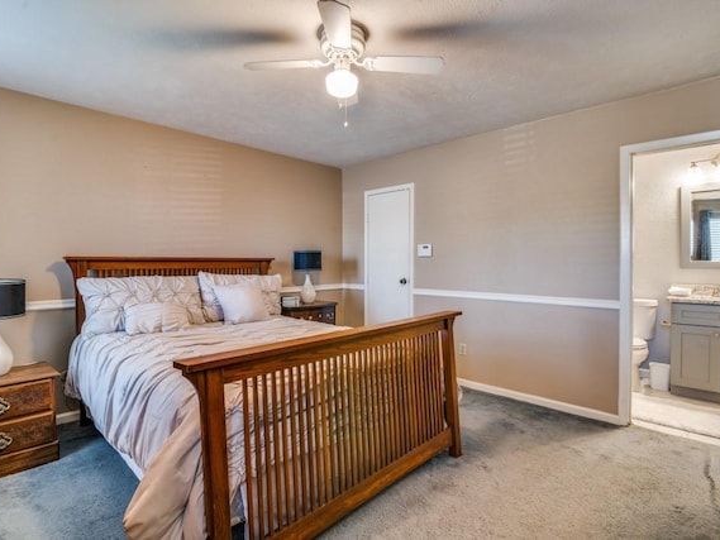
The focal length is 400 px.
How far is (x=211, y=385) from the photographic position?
139 centimetres

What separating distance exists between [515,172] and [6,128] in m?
3.96

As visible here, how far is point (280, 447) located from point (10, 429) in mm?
1831

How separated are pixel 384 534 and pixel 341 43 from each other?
2264mm

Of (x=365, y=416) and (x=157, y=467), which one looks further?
(x=365, y=416)

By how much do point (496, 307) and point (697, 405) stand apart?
6.03 ft

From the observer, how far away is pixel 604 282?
314cm

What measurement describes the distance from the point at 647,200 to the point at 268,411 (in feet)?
15.0

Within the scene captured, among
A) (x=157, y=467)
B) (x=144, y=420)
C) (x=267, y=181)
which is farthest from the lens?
(x=267, y=181)

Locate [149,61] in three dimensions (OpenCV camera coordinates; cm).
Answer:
(-126, -125, 232)

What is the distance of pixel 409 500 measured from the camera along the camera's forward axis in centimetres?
206

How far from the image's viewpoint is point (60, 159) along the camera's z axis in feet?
9.56

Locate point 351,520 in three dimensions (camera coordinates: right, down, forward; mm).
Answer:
(-45, 1197, 1892)

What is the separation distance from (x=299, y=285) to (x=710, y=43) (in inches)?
152

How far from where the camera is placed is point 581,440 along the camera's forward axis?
2.80 metres

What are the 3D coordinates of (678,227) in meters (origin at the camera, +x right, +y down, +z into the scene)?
(3.23, -0.44, 4.15)

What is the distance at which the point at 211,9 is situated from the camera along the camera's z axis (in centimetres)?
185

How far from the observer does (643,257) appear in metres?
4.32

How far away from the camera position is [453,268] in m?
4.03

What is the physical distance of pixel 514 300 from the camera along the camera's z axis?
3627 millimetres

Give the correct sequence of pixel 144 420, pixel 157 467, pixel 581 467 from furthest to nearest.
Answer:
pixel 581 467 → pixel 144 420 → pixel 157 467

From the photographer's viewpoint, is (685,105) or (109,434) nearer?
(109,434)

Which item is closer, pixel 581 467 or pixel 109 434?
pixel 109 434
